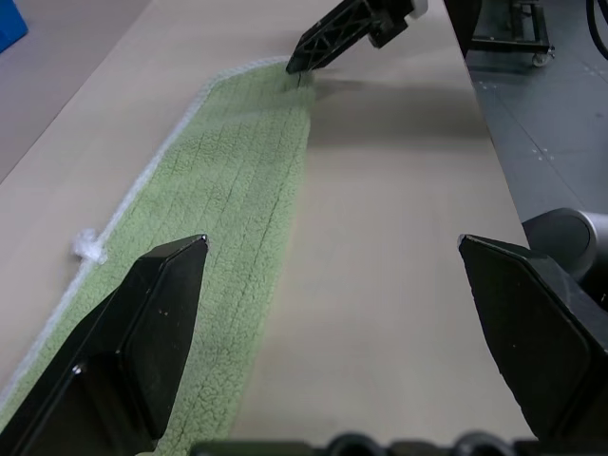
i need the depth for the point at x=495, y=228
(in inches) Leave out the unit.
8.8
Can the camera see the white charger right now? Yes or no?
no
